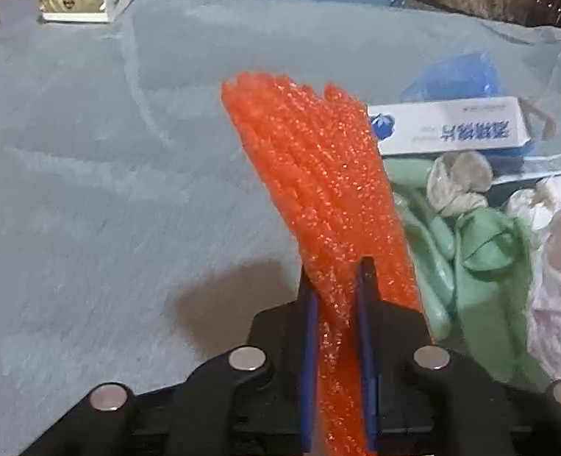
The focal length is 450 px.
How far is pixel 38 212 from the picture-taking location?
0.908ft

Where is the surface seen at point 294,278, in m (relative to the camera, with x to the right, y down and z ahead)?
(0.007, 0.028, 0.251)

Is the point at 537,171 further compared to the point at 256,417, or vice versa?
the point at 537,171

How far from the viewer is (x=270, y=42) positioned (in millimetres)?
454

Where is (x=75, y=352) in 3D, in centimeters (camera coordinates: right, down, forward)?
(-10.7, 6.8, 21.3)

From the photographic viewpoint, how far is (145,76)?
0.40 meters

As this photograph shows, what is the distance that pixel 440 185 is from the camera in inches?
9.60

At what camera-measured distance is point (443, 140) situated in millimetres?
248

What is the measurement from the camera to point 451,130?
0.24m

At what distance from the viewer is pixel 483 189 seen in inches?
9.69

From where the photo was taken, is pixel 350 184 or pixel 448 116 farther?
pixel 448 116

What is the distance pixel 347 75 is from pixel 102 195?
0.25 meters

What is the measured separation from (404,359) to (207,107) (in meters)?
0.32

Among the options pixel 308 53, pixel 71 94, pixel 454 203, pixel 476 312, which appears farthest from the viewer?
pixel 308 53

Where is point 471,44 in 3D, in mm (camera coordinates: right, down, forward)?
(217, -206, 448)

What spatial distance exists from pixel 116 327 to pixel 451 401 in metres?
0.20

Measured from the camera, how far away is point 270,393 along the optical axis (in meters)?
0.08

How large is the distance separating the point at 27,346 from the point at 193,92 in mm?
257

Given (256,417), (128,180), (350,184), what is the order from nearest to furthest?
(256,417), (350,184), (128,180)

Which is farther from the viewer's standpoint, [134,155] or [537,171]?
[134,155]

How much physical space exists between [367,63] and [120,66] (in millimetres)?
251

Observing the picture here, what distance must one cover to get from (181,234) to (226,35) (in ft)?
0.94

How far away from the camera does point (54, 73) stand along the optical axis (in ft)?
1.33
